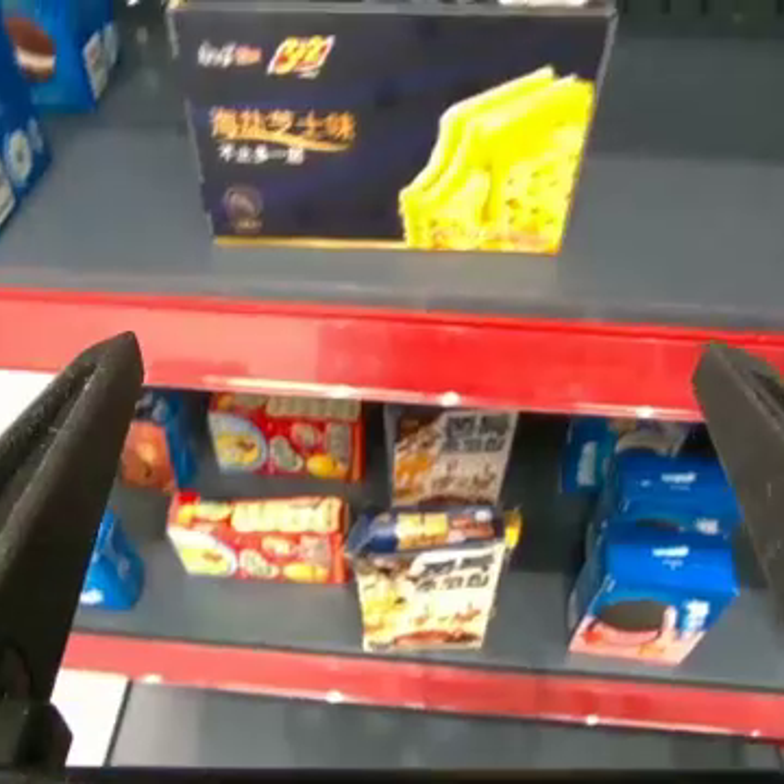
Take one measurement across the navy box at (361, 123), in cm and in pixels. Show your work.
Physical span: about 15.5 cm
Endpoints: (190, 120), (589, 129)
Span in pixels = sqrt((589 - 190)^2 + (129 - 120)^2) = 399 px
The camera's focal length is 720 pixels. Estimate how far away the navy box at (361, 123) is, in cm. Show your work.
Depth = focal length * physical span / span in pixels = 720 * 15.5 / 399 = 28.0 cm
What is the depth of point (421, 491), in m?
0.645
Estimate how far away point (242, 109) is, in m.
0.276
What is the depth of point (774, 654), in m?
0.623
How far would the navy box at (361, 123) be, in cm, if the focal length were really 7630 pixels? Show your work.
Depth = focal length * physical span / span in pixels = 7630 * 15.5 / 399 = 296.4 cm
